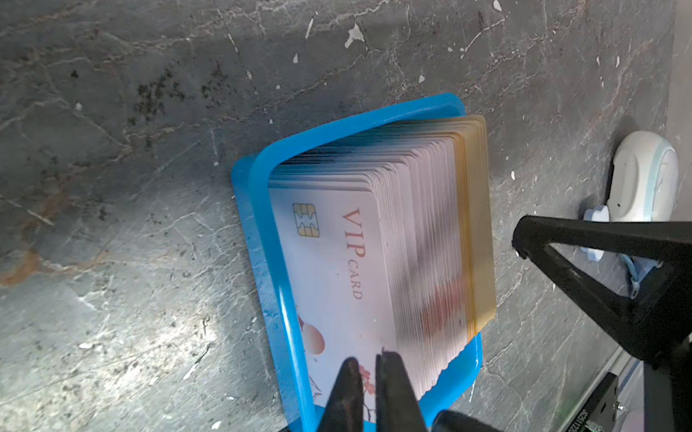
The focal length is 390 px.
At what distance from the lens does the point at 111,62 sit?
11.3cm

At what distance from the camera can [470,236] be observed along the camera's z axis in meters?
0.151

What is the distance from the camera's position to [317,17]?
0.147 meters

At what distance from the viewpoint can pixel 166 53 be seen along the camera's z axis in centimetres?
12.0

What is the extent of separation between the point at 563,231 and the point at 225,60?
153mm

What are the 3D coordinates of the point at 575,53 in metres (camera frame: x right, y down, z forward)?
(0.180, -0.119, 0.281)

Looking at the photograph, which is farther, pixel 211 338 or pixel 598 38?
pixel 598 38

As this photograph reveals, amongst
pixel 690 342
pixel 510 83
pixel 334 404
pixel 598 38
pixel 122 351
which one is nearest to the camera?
pixel 334 404

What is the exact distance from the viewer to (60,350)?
12.4 centimetres

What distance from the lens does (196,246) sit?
140 mm

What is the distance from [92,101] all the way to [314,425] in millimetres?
114

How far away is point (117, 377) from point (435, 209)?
114 millimetres

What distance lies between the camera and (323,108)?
0.517ft

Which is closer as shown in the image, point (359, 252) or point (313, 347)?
point (359, 252)

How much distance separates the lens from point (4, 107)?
0.103 metres

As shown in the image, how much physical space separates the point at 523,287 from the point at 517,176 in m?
0.084

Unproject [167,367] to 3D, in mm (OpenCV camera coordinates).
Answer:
(-60, 47, 144)
